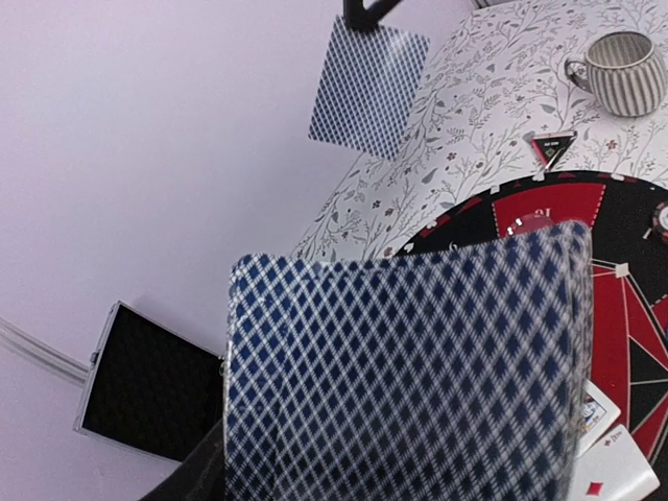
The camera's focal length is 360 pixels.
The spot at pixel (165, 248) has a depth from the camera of 0.556 meters.
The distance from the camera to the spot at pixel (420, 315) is 0.060 meters.
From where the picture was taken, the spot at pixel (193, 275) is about 0.591 meters away.
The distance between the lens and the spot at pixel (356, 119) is 0.207 meters.
